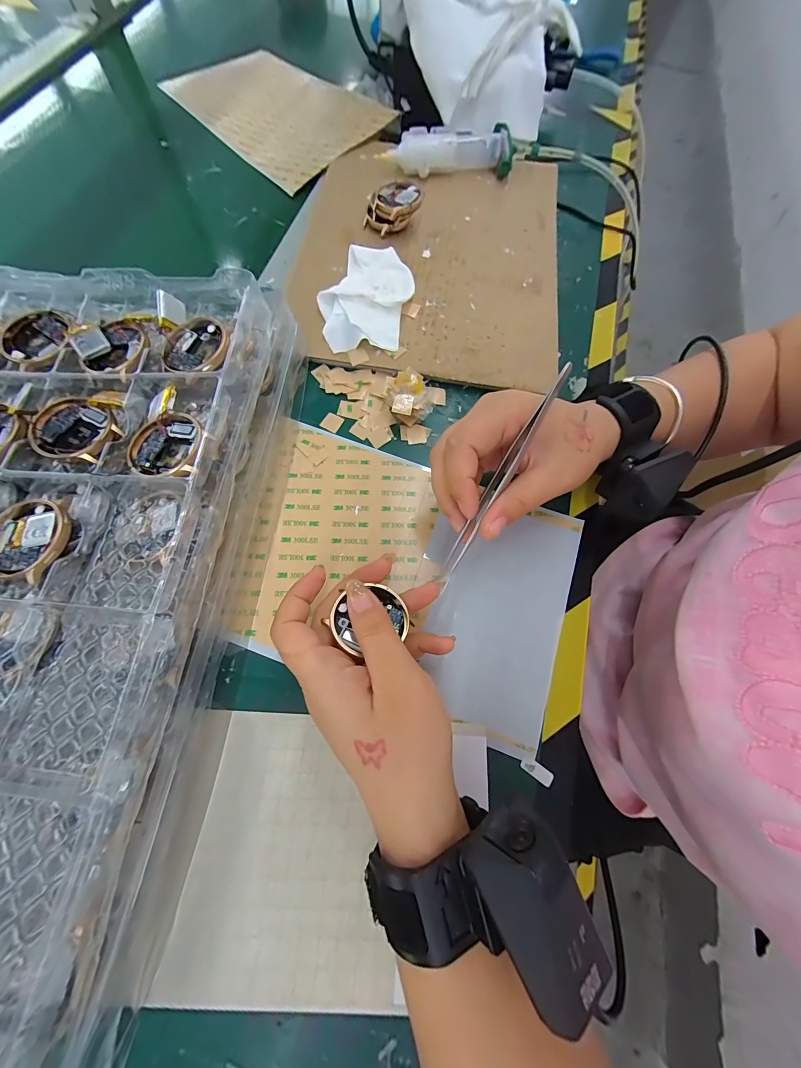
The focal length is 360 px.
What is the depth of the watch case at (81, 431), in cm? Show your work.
Opposite edges: (27, 435), (123, 435)
Physical size ≈ 5.8 cm
Size in pixels = 123 - 27 = 96 px
Depth = focal length · physical size / size in pixels = 360 · 5.8 / 96 = 21.8 cm
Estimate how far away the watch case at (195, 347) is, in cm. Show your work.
Opposite edges: (165, 343), (228, 343)
Physical size ≈ 4.0 cm
Size in pixels = 228 - 165 = 63 px
Depth = focal length · physical size / size in pixels = 360 · 4.0 / 63 = 22.9 cm
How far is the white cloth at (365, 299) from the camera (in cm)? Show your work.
Opposite edges: (353, 244), (353, 350)
Physical size ≈ 9.5 cm
Size in pixels = 350 - 244 = 106 px
Depth = focal length · physical size / size in pixels = 360 · 9.5 / 106 = 32.3 cm
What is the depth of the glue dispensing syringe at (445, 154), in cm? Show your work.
Opposite edges: (377, 155), (513, 154)
Physical size ≈ 14.8 cm
Size in pixels = √((513 - 377)² + (155 - 154)²) = 136 px
Depth = focal length · physical size / size in pixels = 360 · 14.8 / 136 = 39.2 cm
